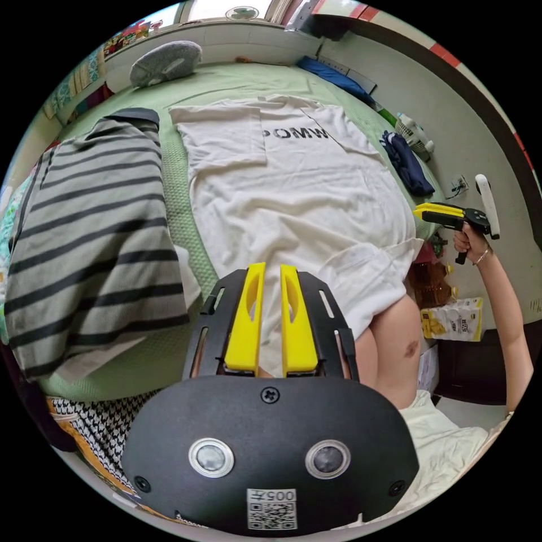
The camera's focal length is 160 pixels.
From where this photo was taken, how far away is pixel (138, 230)? A rough figure will do.
Answer: ~14 centimetres
From where this photo was taken, how far away is pixel (375, 331)? A rough figure will do.
Answer: ~26 centimetres
From where this photo was taken, how far away is pixel (212, 241)? A rough figure will do.
Answer: ~25 centimetres
From where this photo was taken, how far away is pixel (341, 394)? A rough figure will do.
Answer: ~5 centimetres
